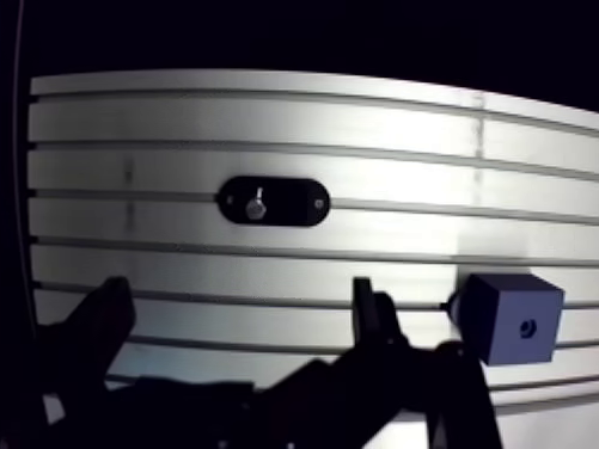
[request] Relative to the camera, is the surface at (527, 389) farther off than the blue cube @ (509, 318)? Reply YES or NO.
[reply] YES.
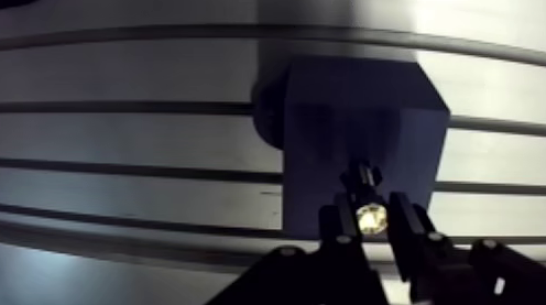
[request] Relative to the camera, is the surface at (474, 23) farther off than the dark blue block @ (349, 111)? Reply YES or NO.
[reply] YES.
